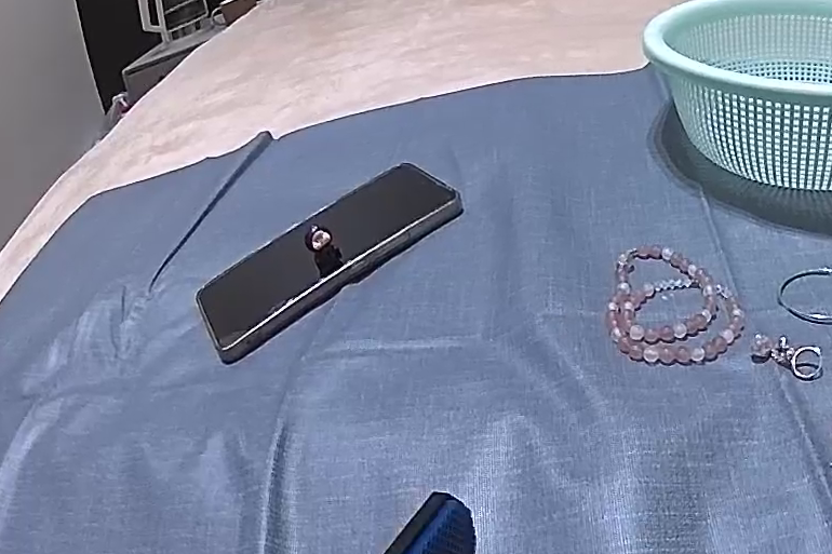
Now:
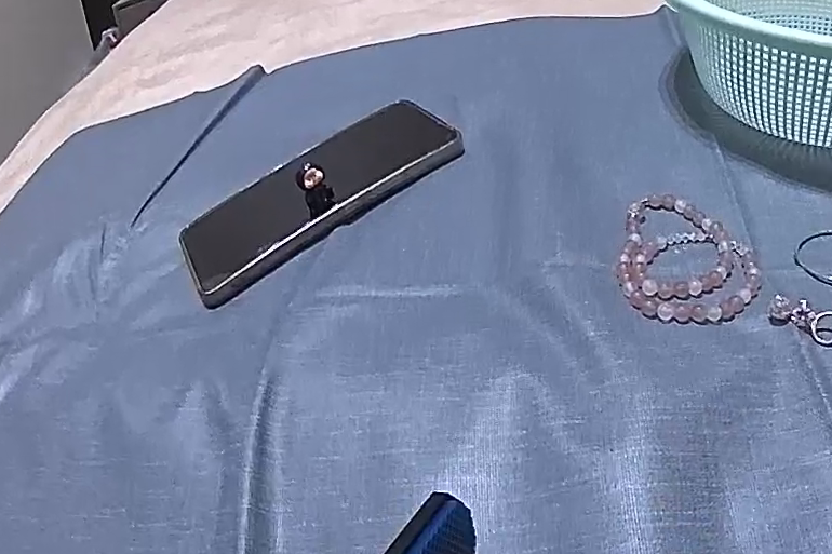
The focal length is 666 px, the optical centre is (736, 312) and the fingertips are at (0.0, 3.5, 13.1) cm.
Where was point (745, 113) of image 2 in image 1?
[728, 162]
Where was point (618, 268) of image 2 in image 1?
[607, 316]
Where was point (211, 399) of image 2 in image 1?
[230, 446]
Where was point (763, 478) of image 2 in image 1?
[744, 507]
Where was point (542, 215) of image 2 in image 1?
[538, 268]
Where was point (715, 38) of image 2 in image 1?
[696, 91]
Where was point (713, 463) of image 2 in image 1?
[696, 494]
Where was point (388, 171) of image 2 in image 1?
[392, 231]
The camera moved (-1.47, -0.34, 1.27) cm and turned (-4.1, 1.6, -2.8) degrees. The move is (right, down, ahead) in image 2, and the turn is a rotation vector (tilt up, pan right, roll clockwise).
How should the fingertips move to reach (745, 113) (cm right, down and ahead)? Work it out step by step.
Match in image 1: (728, 162)
Lens distortion: small
Without the rotation = (728, 162) rotated by (4.1, -1.6, 2.8) degrees = (718, 110)
Disparity in x = 718 − 745 = -27 px
Pixels from centre = 718 − 736 = -18 px
Depth = (focal length × move right − pixels from centre × move ahead) ÷ disparity = (666 × (-1.47) − (-18) × 1.27) ÷ (-27) = (-979.02 − (-22.86)) ÷ (-27) = -956.16 ÷ (-27) = 35.4 cm
Right of the camera ≈ 0.5 cm
Down from the camera ≈ -10.9 cm
From the fingertips = (right, down, depth) − fingertips = (0.5, -10.9, 35.4) − (0.0, 3.5, 13.1) = (0.5, -14.4, 22.3) cm
Between the fingers? no
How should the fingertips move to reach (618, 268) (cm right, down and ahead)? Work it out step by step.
Match in image 1: (607, 316)
Lens distortion: small
Without the rotation = (607, 316) rotated by (4.1, -1.6, 2.8) degrees = (588, 261)
Disparity in x = 588 − 618 = -30 px
Pixels from centre = 588 − 736 = -148 px
Depth = (focal length × move right − pixels from centre × move ahead) ÷ disparity = (666 × (-1.47) − (-148) × 1.27) ÷ (-30) = (-979.02 − (-187.96)) ÷ (-30) = -791.06 ÷ (-30) = 26.4 cm
Right of the camera = (x − centre x) × depth ÷ focal length = (618 − 736) × 26.4 ÷ 666 = -4.7 cm
Down from the camera = (y − centre y) × depth ÷ focal length = (268 − 312) × 26.4 ÷ 666 = -1.7 cm
From the fingertips = (right, down, depth) − fingertips = (-4.7, -1.7, 26.4) − (0.0, 3.5, 13.1) = (-4.7, -5.2, 13.3) cm
Between the fingers? no
